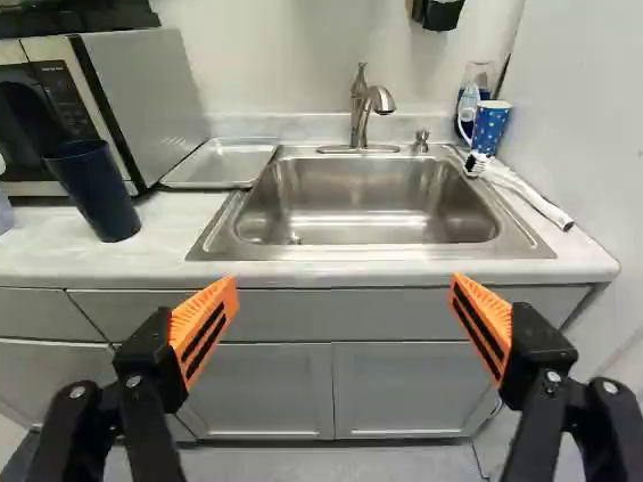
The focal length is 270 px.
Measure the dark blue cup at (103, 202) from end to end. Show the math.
Real size ≈ 17.4 cm
Opposite edges: (70, 142), (124, 238)
Apparent size = sqrt((124 - 70)^2 + (238 - 142)^2) = 110 px
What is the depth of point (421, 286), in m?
0.425
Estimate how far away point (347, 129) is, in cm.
83.2
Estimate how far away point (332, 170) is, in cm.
76.7
